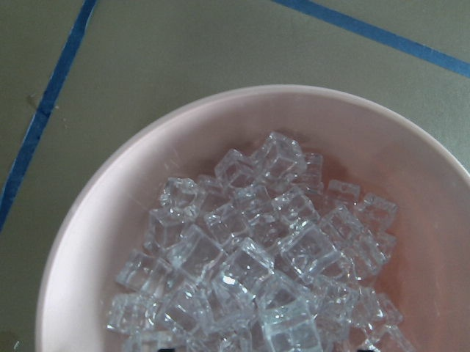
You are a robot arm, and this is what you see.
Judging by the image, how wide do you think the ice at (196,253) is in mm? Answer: 22 mm
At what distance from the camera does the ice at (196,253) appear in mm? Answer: 188 mm
